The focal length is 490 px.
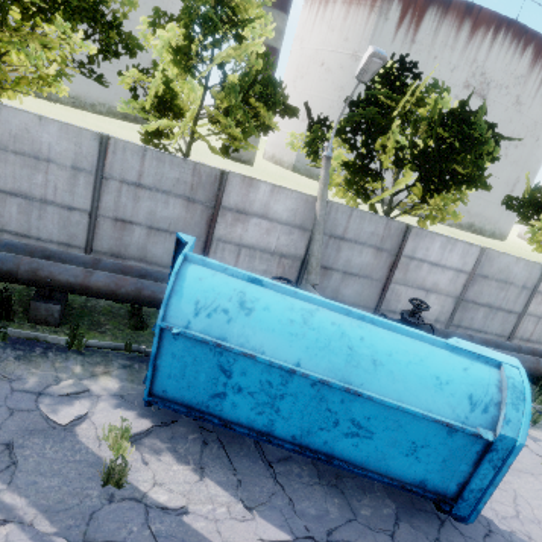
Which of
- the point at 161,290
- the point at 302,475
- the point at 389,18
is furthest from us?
the point at 389,18

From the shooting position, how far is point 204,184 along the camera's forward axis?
42.9 feet

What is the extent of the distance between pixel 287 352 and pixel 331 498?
102 inches

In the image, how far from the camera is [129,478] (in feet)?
21.7

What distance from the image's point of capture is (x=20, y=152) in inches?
471

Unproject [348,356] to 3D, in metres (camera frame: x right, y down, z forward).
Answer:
(1.15, 1.28, 7.02)

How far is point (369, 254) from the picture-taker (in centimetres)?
1497

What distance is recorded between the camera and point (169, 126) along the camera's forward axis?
1828 centimetres

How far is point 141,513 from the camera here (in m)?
6.01

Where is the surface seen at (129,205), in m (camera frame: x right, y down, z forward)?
(-3.52, -1.52, 12.87)

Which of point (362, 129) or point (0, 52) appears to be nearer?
point (0, 52)

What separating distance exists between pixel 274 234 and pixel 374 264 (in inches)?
133

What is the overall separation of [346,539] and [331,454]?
1266 mm

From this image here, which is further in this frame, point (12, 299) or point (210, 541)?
point (12, 299)

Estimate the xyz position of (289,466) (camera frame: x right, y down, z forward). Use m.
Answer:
(0.31, 3.31, 7.75)

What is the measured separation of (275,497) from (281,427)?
1.06 m

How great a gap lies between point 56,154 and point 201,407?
7674 millimetres

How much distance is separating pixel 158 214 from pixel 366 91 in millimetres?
9314

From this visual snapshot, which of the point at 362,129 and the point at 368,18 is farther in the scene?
the point at 368,18

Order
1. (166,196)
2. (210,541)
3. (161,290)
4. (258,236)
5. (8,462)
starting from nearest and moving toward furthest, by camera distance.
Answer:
(210,541) < (8,462) < (161,290) < (166,196) < (258,236)

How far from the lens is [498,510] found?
819cm

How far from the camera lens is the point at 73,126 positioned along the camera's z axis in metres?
12.0

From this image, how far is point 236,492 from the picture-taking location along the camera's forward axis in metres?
6.89
